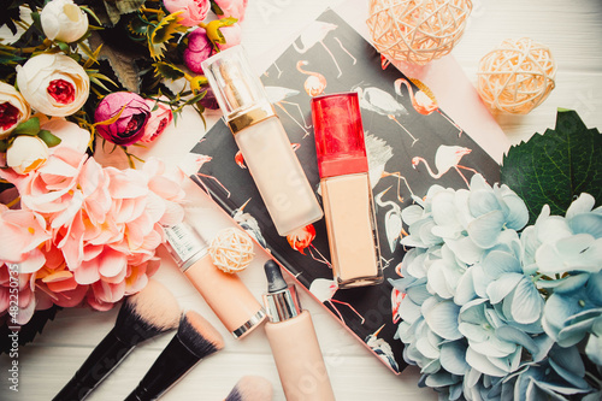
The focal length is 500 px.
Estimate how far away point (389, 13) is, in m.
0.276
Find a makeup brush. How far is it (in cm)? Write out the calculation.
Pixel: (178, 357)
Edge pixels: (136, 400), (210, 323)
Size in pixels = sqrt((210 - 136)**2 + (400 - 323)**2) = 107 px
Actual size ~ 6.5 cm
Depth = focal length * actual size / size in pixels = 500 * 6.5 / 107 = 30.4 cm
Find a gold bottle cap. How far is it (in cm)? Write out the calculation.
Pixel: (237, 88)
Edge pixels: (219, 52), (254, 123)
Size in pixels = sqrt((254 - 219)**2 + (123 - 52)**2) = 79 px
Actual size ~ 4.4 cm
Depth = focal length * actual size / size in pixels = 500 * 4.4 / 79 = 27.8 cm
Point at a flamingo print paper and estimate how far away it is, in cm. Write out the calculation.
Pixel: (391, 169)
Edge pixels: (334, 13), (366, 346)
Size in pixels = sqrt((366 - 334)**2 + (346 - 13)**2) = 335 px
Actual size ~ 21.0 cm
Depth = focal length * actual size / size in pixels = 500 * 21.0 / 335 = 31.3 cm
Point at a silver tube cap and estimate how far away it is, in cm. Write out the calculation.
Pixel: (282, 304)
Edge pixels: (266, 312), (297, 298)
Size in pixels = sqrt((297 - 266)**2 + (312 - 298)**2) = 34 px
Actual size ~ 2.0 cm
Depth = focal length * actual size / size in pixels = 500 * 2.0 / 34 = 29.4 cm
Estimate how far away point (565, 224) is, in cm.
20.9
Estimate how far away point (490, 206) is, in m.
0.231
